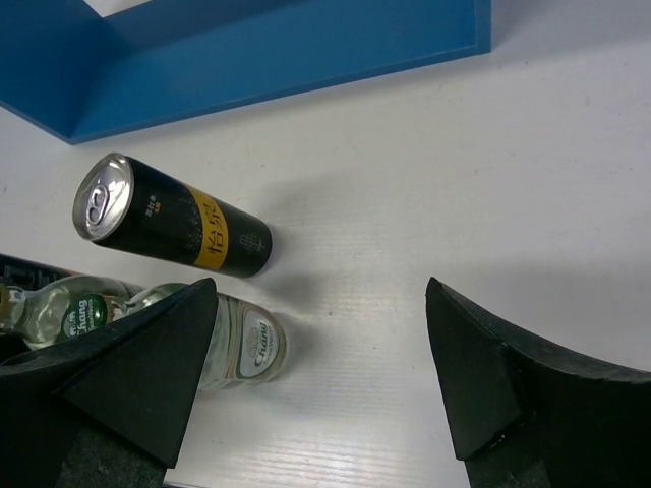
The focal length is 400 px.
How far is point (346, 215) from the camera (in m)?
0.345
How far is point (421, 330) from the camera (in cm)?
29.4
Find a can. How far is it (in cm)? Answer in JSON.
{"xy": [132, 208], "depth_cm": 22.8}
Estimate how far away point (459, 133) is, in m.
0.332
